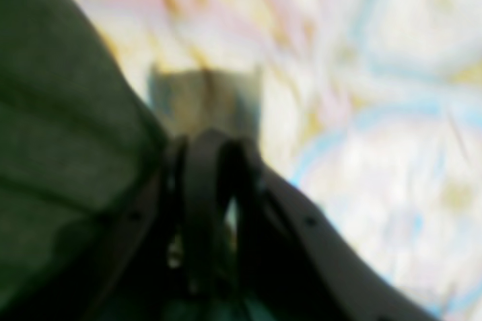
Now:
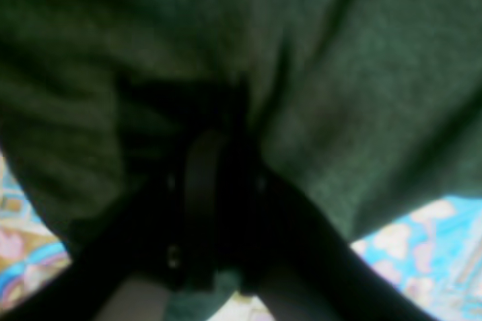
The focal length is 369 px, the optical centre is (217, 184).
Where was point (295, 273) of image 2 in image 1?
on the gripper
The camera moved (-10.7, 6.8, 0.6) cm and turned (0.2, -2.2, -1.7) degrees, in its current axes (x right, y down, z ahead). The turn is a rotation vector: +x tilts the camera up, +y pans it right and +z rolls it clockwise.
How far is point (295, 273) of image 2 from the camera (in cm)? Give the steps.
In image 1: it moves with the camera, so can't triangulate
Estimated depth: about 7.1 cm
